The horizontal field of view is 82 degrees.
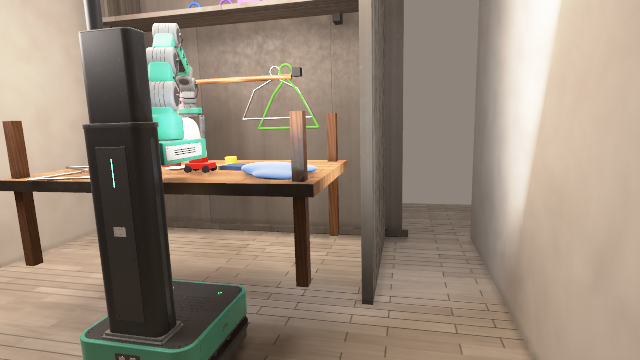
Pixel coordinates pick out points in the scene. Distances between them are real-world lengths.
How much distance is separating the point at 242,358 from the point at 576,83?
1620 mm

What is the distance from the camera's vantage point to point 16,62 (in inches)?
110.08

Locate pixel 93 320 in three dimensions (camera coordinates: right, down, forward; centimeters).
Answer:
(-118.2, 73.3, 192.8)

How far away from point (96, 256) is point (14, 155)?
1.424 meters

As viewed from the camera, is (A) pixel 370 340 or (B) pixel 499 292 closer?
(A) pixel 370 340

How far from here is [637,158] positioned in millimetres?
856

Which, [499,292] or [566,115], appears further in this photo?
[499,292]

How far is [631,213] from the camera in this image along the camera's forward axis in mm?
877

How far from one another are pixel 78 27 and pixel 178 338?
3254 millimetres

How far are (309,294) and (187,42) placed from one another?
96.95 inches

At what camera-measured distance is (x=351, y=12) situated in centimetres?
281.3

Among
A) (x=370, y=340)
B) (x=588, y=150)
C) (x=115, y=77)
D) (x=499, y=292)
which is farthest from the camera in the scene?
(x=499, y=292)

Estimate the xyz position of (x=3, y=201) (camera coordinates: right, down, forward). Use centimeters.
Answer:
(-232.5, 15.8, 271.5)

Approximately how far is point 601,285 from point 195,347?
1.255m

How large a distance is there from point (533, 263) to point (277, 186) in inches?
43.77

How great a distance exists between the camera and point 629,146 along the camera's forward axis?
34.94 inches

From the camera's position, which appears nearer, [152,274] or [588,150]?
[588,150]

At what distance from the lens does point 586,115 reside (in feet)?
3.611

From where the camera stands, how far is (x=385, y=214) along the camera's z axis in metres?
3.127

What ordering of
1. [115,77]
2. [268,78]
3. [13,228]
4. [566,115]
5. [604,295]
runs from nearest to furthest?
[604,295] → [115,77] → [566,115] → [268,78] → [13,228]

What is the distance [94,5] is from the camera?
1.285m

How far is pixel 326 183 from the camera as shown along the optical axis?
1.567 m

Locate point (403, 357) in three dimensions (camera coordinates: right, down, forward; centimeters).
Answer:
(35.2, 74.9, 156.0)
